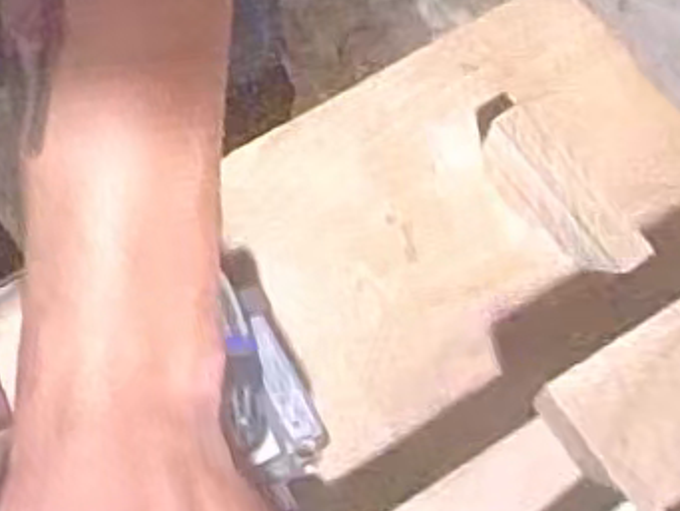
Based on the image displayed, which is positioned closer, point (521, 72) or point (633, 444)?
point (633, 444)

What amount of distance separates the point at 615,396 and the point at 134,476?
0.544 feet

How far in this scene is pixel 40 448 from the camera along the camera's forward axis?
29.6 cm

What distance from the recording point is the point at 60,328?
0.971 ft

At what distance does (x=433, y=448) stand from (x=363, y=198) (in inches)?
3.99

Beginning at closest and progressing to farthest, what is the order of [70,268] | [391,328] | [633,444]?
[70,268]
[633,444]
[391,328]

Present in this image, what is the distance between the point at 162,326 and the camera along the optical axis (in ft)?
0.984

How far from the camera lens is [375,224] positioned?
46.6 centimetres

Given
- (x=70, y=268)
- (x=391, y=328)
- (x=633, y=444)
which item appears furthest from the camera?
(x=391, y=328)

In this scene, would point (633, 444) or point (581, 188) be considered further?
point (581, 188)

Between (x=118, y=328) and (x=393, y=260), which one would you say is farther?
(x=393, y=260)

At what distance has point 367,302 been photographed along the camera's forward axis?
1.504ft

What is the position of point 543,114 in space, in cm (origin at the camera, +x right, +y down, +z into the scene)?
(8.2, -5.8, 47.7)

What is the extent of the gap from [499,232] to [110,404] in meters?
0.212

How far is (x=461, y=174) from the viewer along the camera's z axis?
0.470m

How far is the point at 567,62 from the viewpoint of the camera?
0.491 metres

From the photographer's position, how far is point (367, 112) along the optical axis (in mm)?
477

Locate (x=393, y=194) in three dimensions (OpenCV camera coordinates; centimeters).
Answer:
(2.1, -2.5, 46.7)

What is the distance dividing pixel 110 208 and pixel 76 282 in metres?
0.021

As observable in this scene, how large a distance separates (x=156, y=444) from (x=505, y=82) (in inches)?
9.85

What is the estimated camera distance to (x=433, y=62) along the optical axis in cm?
48.5

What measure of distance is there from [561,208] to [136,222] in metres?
0.214

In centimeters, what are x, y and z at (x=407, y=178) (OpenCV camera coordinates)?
(2.7, -3.2, 46.9)
